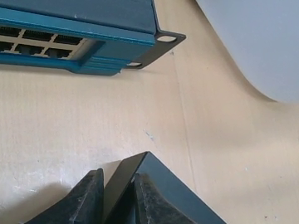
Prompt: Work out how far point (124, 84) is from the camera's viewpoint.
Response: 8 inches

Prompt: How far from point (133, 127) is point (91, 115)?
Response: 1 inch

Prompt: I want to know how far point (63, 47) is from point (296, 158).
Response: 9 inches

